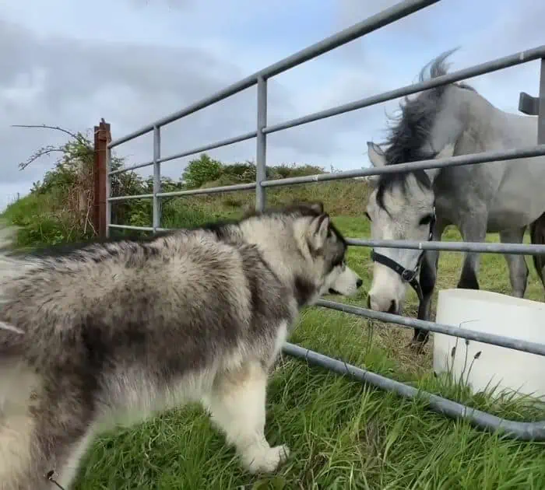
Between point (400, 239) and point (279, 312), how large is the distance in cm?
146

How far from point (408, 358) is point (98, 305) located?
2770mm

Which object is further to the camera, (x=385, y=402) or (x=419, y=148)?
(x=419, y=148)

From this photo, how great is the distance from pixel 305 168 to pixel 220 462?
5.28m

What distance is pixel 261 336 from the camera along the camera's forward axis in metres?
2.58

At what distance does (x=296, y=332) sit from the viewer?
3918 mm

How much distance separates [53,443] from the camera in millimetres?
1810

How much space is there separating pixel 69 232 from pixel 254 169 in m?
3.75

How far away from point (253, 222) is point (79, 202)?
585 cm

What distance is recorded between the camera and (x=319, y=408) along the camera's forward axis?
268 cm

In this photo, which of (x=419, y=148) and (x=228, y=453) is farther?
(x=419, y=148)

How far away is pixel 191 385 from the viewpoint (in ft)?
7.70

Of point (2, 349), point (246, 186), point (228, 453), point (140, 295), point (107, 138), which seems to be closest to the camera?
point (2, 349)

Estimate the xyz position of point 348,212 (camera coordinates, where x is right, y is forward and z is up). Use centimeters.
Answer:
(108, 716, 46)

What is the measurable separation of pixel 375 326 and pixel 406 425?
209 centimetres

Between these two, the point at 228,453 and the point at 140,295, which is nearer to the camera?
the point at 140,295

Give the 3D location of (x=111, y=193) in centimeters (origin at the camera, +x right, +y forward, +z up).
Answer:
(-247, 772, 79)

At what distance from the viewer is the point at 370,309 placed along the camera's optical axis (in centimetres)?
365

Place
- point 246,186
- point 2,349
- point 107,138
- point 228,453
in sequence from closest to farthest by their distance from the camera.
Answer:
point 2,349
point 228,453
point 246,186
point 107,138

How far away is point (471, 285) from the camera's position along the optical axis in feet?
14.3

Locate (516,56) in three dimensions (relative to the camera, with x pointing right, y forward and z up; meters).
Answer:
(1.10, 2.28, 0.85)

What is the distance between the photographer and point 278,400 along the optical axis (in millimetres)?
3043

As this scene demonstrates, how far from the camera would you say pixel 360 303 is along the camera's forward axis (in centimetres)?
583
